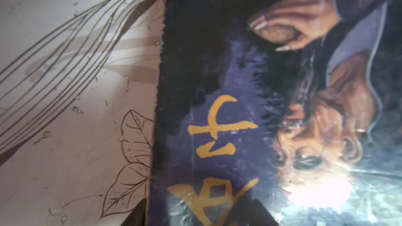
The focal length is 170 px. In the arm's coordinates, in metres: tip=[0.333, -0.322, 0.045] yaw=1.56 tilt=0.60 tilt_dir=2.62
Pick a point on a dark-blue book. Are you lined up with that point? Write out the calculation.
Dark-blue book: pixel (229, 88)
Where the gripper would land if lowered straight down: (198, 210)
Offset right in the picture ≈ 0.010 m
Offset up in the picture ≈ 0.060 m
Picture right, in the arm's axes = (cos(yaw), sin(yaw)) = (cos(1.56), sin(1.56)) = (0.011, 1.000)
Picture up, in the arm's axes = (-sin(yaw), cos(yaw)) = (-1.000, 0.011)
Move = offset right × picture right + offset up × picture up = 0.010 × (0.011, 1.000) + 0.060 × (-1.000, 0.011) = (-0.060, 0.011) m
Target = tip + move = (0.333, -0.322) + (-0.060, 0.011) = (0.273, -0.311) m
Distance to move = √((-0.060)² + 0.011²) = 0.061 m
Lined up (within 0.02 m)? 0.061 ≥ 0.02, so no
